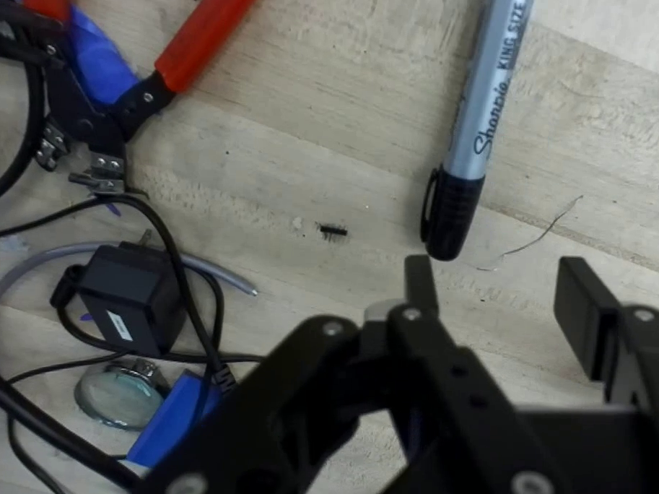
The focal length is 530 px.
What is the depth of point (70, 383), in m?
0.377
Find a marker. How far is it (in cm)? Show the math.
Pixel: (457, 180)
Opposite edges: (457, 110), (498, 122)
Span in pixels = sqrt((498 - 457)^2 + (122 - 110)^2) = 43 px
Physical span: about 2.0 cm
Distance from the camera = focal length * physical span / span in pixels = 530 * 2.0 / 43 = 24.7 cm
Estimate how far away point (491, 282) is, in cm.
30.6
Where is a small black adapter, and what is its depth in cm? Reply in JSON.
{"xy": [126, 287], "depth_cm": 26.9}
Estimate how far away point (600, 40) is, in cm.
23.7
